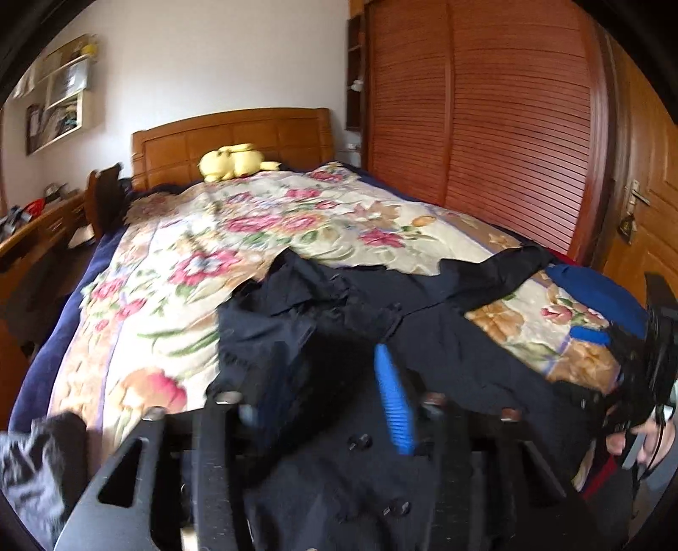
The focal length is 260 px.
[request] Distance of the spot at (459, 276) from the lens?
[reply] approximately 491 millimetres
[request] Distance of the spot at (207, 308) from the lens?
[reply] approximately 471 millimetres
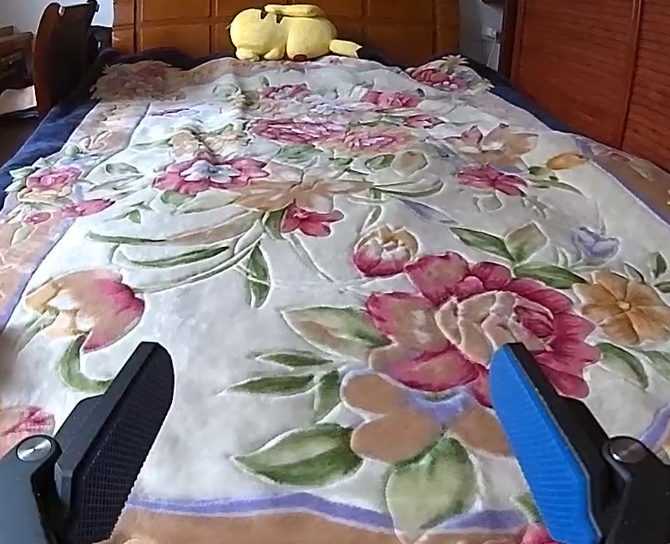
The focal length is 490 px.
[request] Distance of the spot at (70, 21) from the lens?
[reply] approximately 1089 millimetres
[request] Distance of the spot at (478, 184) from the lens?
[reply] approximately 806 millimetres
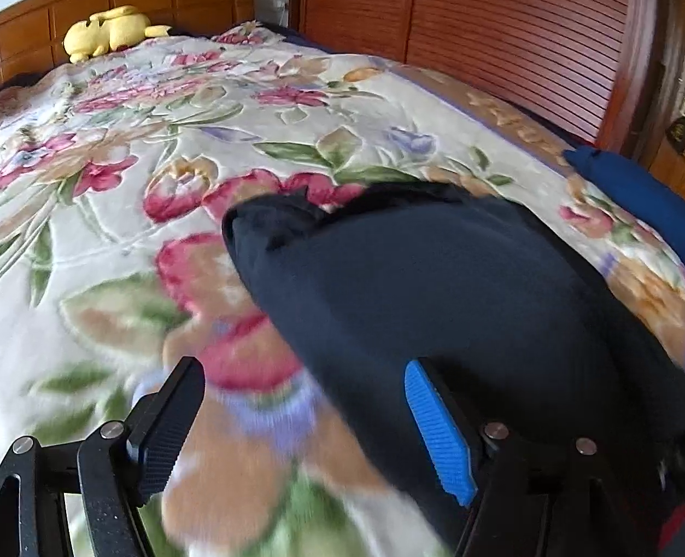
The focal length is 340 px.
[request] Distance of the spot at (195, 341) from the lens?
[reply] approximately 195 millimetres
[request] Distance of the spot at (37, 287) from the lens?
[reply] approximately 197 millimetres
